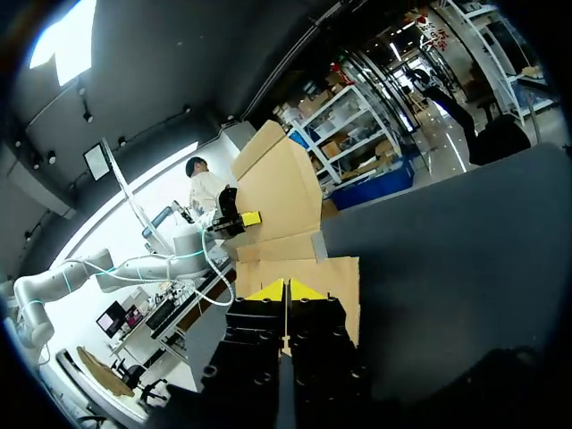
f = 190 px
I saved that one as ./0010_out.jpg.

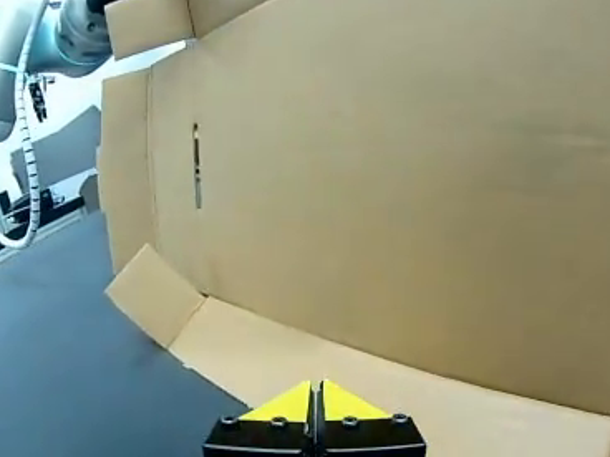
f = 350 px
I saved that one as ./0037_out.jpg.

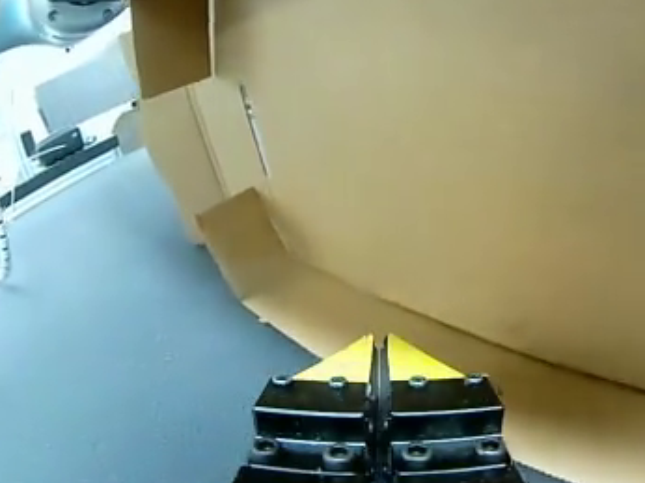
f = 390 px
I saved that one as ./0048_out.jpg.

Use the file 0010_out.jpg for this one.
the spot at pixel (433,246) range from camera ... 0.246 meters
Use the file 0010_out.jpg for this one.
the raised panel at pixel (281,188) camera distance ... 0.285 meters
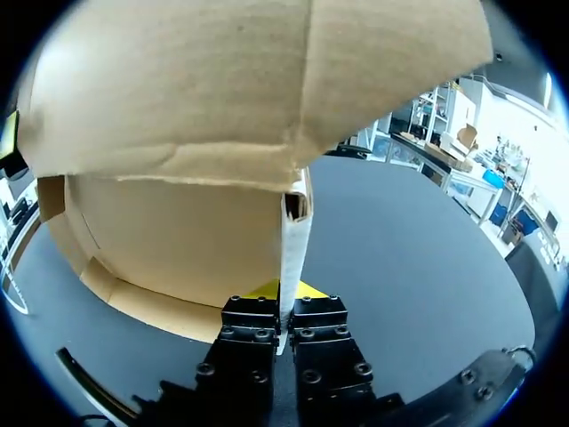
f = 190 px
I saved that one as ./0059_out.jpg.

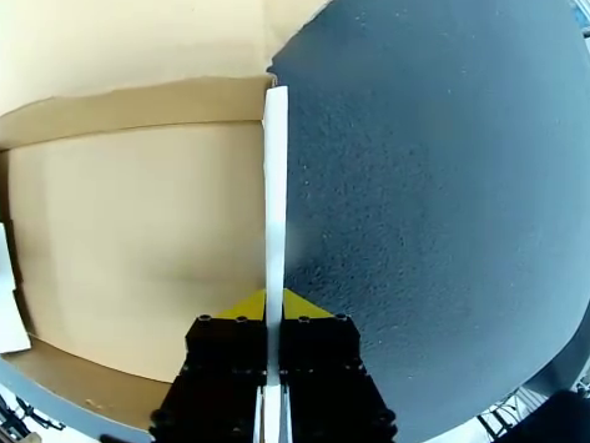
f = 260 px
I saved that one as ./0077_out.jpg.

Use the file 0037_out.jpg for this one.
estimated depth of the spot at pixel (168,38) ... 0.169 meters
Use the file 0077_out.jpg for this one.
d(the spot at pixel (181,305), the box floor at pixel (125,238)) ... 0.040 meters
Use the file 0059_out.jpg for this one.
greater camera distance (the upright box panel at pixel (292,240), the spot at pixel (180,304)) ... The spot at pixel (180,304)
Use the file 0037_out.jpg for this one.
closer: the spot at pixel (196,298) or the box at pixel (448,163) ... The box at pixel (448,163)
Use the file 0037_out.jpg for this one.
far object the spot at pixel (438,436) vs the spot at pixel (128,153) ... The spot at pixel (128,153)
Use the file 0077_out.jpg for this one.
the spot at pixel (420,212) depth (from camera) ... 0.118 meters
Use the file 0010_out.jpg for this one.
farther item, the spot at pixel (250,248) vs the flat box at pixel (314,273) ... The spot at pixel (250,248)
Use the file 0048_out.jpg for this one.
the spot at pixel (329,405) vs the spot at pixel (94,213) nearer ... The spot at pixel (329,405)
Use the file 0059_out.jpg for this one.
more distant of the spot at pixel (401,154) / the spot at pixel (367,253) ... The spot at pixel (401,154)
